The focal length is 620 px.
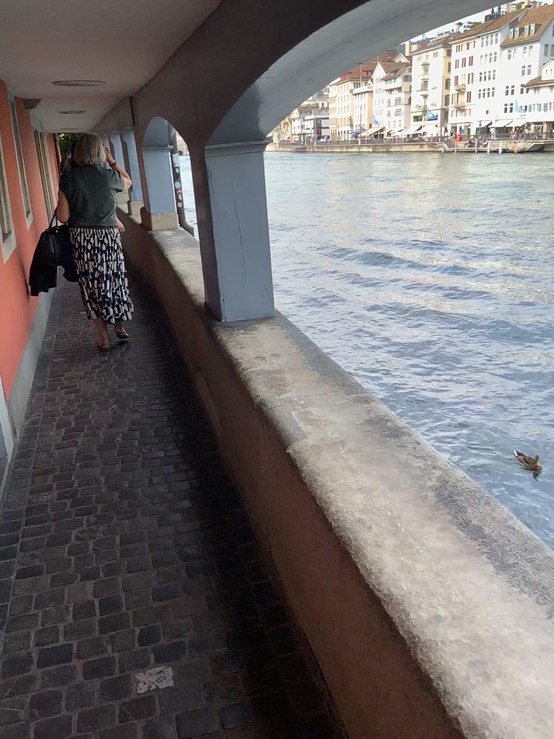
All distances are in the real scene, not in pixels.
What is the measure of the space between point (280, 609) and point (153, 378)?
2484 millimetres

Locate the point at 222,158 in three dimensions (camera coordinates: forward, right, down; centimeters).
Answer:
(293, -26, -96)

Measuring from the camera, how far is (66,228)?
4.67 m

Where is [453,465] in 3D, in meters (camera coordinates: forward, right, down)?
(1.76, 0.51, 0.30)

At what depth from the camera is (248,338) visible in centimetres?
287

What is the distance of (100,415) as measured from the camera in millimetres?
3695

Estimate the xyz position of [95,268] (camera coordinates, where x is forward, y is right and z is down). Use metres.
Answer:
(4.77, -1.40, -0.72)

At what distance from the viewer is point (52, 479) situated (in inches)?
117

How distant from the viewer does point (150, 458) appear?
314cm

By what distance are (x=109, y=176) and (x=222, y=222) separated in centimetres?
199

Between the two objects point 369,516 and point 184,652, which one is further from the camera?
point 184,652

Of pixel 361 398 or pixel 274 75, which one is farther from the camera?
pixel 361 398

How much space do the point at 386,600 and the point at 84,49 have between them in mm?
2918

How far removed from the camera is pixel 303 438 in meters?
1.91

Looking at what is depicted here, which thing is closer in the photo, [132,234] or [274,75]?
[274,75]

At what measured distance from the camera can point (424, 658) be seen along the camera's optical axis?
1.09 metres

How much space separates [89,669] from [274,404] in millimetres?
1009

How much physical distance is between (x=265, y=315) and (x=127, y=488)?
1.09 m

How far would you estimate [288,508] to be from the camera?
6.23ft

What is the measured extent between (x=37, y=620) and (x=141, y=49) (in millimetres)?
2598

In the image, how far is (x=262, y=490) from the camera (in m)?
2.20

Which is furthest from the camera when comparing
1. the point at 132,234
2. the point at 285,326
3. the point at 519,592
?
the point at 132,234

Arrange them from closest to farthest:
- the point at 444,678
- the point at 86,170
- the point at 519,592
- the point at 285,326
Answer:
the point at 444,678 → the point at 519,592 → the point at 285,326 → the point at 86,170
